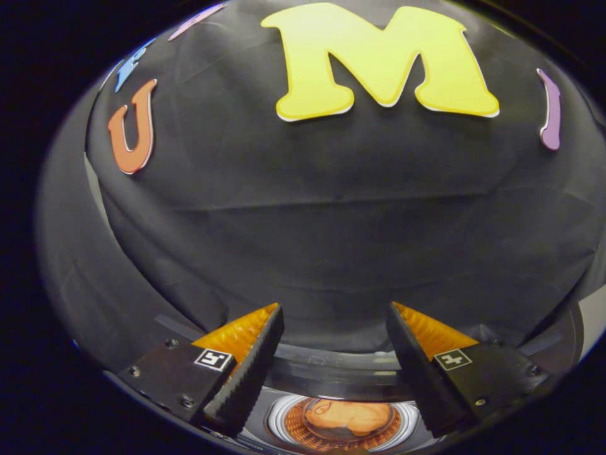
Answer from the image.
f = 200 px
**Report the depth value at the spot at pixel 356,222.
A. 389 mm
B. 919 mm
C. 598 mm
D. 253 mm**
A

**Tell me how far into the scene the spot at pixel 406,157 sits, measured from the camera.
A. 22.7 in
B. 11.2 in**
B

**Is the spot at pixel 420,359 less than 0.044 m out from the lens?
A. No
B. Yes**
A

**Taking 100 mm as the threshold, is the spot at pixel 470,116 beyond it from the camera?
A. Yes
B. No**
A

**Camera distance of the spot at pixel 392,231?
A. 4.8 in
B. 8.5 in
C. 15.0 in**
C

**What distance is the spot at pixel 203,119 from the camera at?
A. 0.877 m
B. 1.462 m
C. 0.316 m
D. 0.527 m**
C

